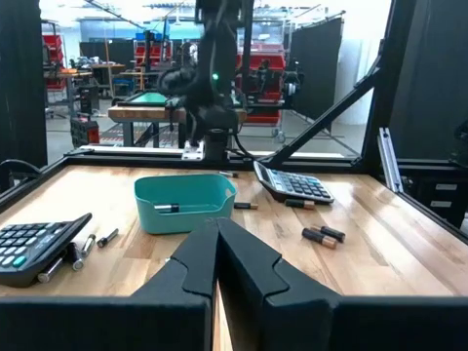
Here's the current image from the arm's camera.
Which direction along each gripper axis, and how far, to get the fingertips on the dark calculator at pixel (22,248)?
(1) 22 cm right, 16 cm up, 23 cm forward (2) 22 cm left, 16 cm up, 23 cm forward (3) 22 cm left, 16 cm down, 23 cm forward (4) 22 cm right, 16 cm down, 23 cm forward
3
